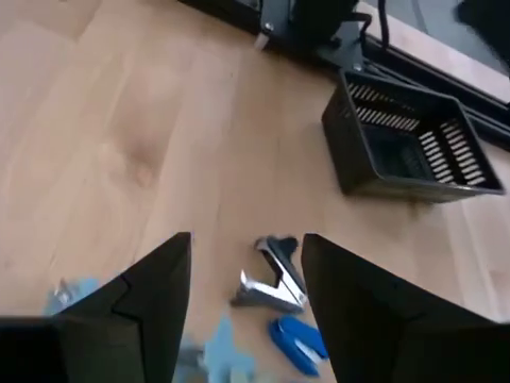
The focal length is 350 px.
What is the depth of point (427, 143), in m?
0.37
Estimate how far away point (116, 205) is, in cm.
22.7
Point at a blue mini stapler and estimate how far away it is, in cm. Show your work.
Position in the image: (296, 338)
Endpoints: (279, 318), (318, 362)
Apparent size = √((318 − 279)² + (362 − 318)²) = 59 px
Real size ≈ 3.6 cm
Distance from the camera = focal length × real size / apparent size = 350 × 3.6 / 59 = 21.4 cm
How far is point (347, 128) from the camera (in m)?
0.29
